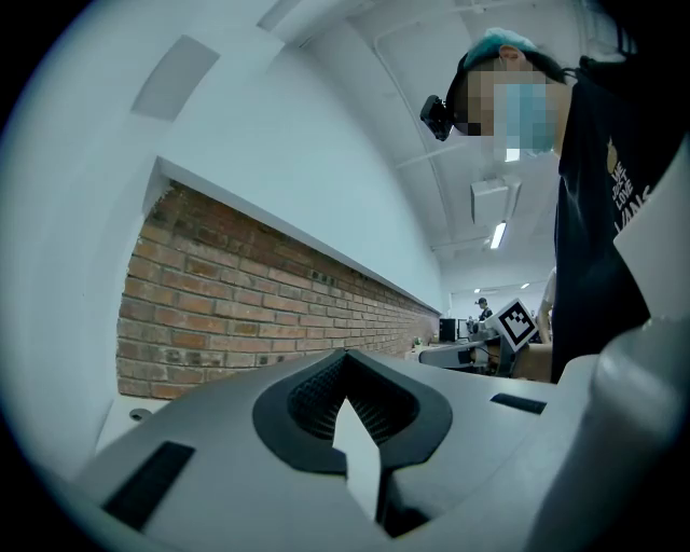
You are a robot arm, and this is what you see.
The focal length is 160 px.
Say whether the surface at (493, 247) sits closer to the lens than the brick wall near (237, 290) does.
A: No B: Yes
A
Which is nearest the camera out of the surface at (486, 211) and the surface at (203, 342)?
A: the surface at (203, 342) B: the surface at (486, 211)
A
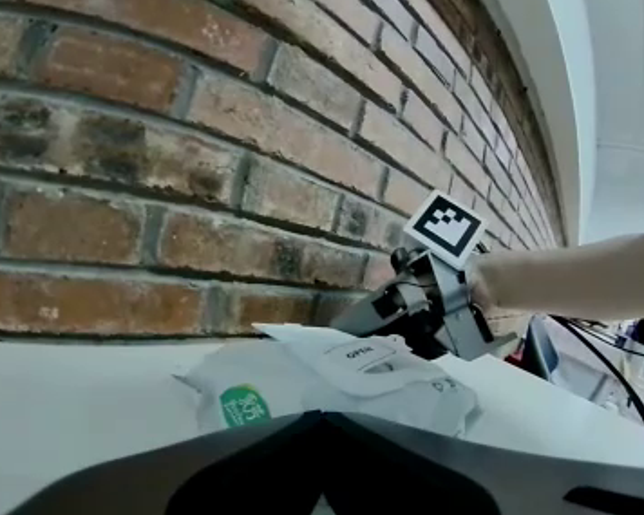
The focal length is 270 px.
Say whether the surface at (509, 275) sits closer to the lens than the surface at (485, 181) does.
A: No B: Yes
B
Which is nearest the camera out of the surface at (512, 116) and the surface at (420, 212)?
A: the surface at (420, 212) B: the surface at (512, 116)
A
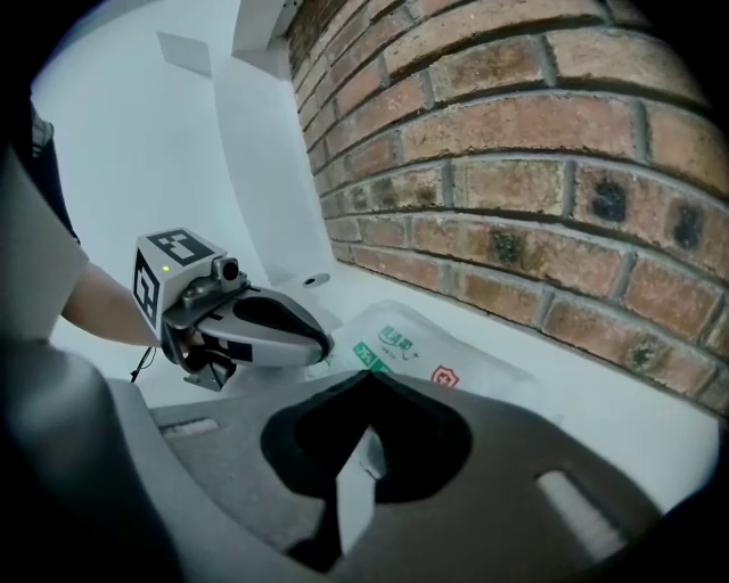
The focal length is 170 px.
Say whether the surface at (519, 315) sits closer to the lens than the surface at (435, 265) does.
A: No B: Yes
B
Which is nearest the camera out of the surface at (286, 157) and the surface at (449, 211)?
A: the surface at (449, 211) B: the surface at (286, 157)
A
